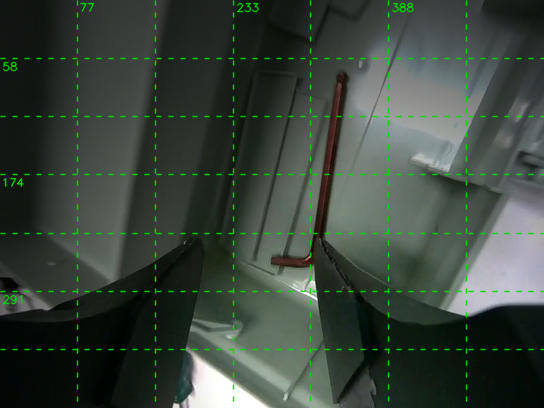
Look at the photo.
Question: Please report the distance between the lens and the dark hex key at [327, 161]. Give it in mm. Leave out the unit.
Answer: 265

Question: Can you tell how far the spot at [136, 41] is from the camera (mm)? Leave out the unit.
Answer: 178

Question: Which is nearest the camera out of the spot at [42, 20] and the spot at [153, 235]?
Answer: spot at [153, 235]

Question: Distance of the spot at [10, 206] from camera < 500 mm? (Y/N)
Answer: Y

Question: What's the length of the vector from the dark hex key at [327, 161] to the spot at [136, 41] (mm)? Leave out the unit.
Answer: 156

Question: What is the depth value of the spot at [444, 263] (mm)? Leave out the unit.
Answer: 167

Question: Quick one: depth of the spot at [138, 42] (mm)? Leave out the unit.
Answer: 177

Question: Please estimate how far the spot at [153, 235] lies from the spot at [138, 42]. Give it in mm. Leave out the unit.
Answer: 104

